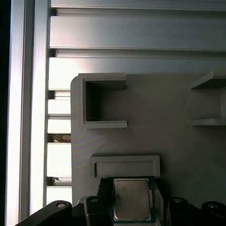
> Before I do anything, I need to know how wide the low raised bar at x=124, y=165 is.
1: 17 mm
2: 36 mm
1: 17 mm
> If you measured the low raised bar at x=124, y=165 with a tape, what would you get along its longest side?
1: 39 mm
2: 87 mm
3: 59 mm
3: 59 mm
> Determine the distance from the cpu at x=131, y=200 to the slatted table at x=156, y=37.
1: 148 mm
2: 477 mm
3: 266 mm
1: 148 mm
